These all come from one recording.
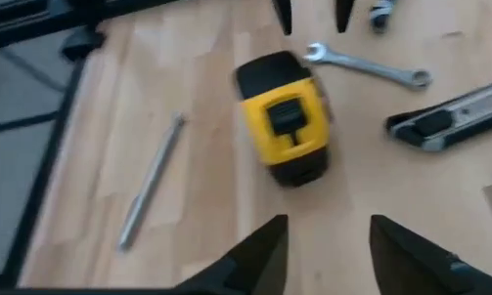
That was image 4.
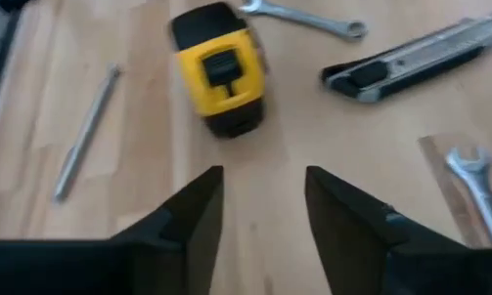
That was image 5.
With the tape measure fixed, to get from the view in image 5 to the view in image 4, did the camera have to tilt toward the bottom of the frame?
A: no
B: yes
A

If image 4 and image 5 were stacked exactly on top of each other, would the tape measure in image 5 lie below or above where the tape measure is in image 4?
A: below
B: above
B

